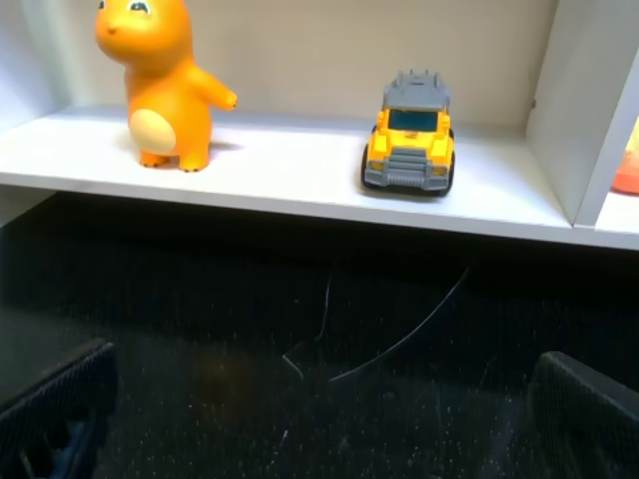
### Estimate the camera's range to point (430, 165). Measure in inches.
11.1

### Camera distance of point (498, 355) in inches?
12.0

### Give an estimate of the distance between point (439, 196) and point (498, 355). Measure in inches.
4.7

### How far apart are point (220, 226) and point (39, 28) in real space, point to point in inches?
12.2

### Does point (262, 425) sit beyond the 17 in mark from the camera?
no

### How much more remote from the camera is point (39, 28) than point (64, 385) in inches?
15.1

### What's the depth of point (220, 226) in this frame in inches?
17.8

### i need the depth for point (439, 196)
Measure in inches.
12.1

